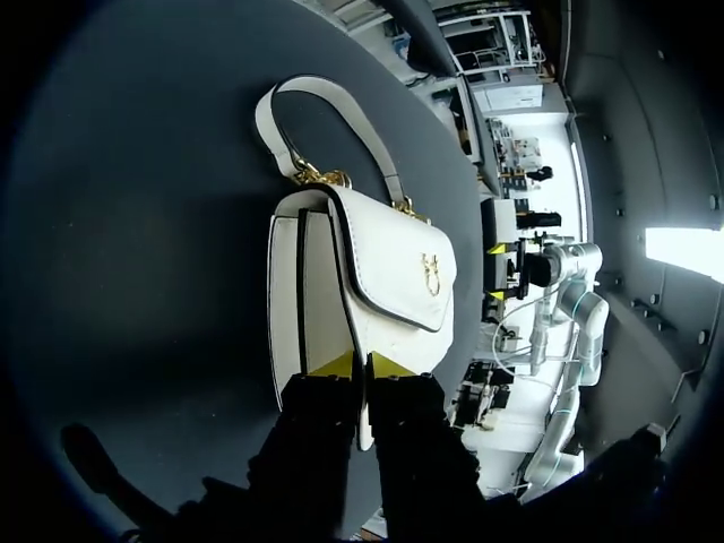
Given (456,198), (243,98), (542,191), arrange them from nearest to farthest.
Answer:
(243,98)
(456,198)
(542,191)

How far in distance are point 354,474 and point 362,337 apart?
0.238 m

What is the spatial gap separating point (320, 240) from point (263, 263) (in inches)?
1.78

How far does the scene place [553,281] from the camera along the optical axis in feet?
1.327

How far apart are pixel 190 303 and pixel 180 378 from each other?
4.2 centimetres

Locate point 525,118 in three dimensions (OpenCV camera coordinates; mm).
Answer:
(3361, -3103, 3305)

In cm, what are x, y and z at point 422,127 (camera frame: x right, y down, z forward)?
(10.6, -24.6, 35.4)

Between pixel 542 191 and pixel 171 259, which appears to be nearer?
pixel 171 259

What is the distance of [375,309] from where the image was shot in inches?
4.53

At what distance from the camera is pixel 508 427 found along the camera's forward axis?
4.044m

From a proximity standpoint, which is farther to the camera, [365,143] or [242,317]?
[365,143]

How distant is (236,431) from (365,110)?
12.19 inches

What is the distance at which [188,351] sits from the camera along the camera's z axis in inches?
3.78

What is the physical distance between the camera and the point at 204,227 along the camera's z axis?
0.106m

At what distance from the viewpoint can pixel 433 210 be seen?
372 mm

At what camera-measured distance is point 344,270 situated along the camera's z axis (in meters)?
0.105

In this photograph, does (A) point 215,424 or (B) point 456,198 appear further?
(B) point 456,198

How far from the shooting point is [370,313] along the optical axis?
11.7 cm

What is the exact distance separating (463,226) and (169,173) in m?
0.586

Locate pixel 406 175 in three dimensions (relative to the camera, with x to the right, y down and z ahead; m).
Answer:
(0.059, -0.122, 0.294)

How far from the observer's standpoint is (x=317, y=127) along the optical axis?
0.167 meters

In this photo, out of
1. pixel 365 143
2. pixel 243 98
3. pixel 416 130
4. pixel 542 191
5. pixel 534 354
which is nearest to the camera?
pixel 243 98

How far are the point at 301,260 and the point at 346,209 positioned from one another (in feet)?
0.110
